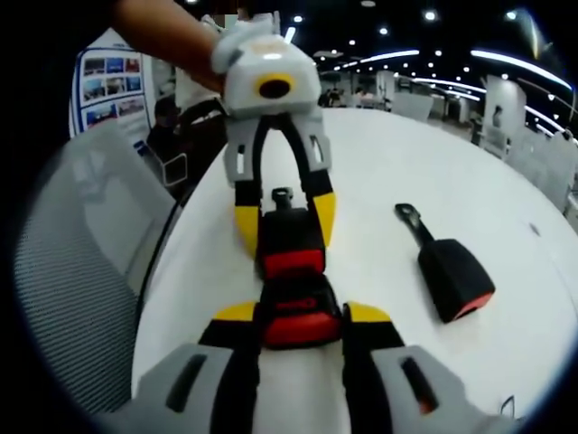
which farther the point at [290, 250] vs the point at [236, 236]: The point at [236, 236].
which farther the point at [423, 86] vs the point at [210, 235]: The point at [423, 86].
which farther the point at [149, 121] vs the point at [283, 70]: The point at [149, 121].
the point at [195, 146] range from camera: 36.2 inches.
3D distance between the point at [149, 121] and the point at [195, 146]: 50.0 inches.
